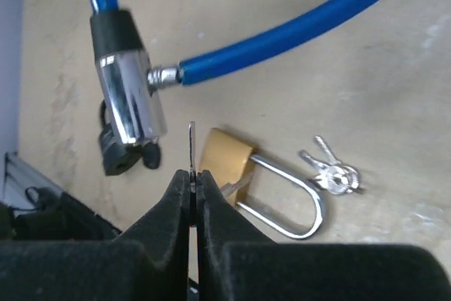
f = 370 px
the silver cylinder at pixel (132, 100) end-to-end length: 4.0 cm.
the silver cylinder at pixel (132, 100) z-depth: 16.3 cm.
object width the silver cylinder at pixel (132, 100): 2.3 cm.
